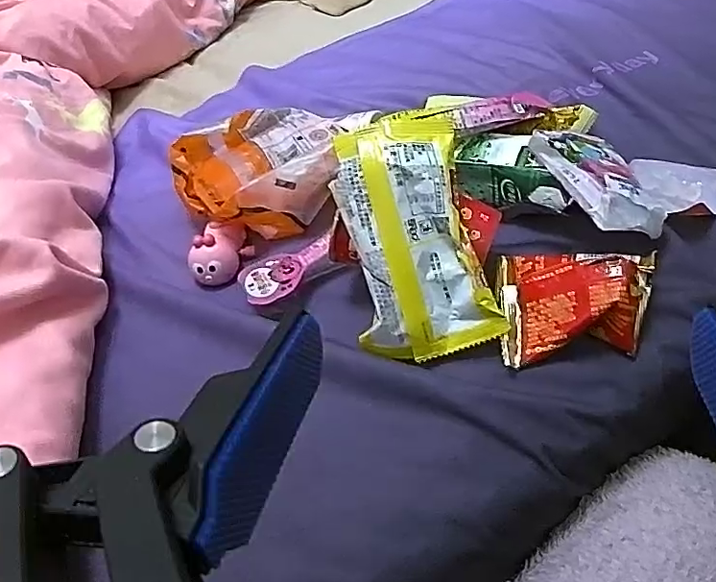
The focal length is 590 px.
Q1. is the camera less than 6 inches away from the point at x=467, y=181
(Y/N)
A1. N

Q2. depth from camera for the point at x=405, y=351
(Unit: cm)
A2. 30.7 centimeters

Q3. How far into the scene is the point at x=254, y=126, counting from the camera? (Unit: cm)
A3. 49.2 centimeters

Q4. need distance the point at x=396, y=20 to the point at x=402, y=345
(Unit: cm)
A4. 60.7 centimeters

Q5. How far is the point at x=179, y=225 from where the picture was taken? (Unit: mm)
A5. 488 millimeters

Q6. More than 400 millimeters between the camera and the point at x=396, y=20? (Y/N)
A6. Y

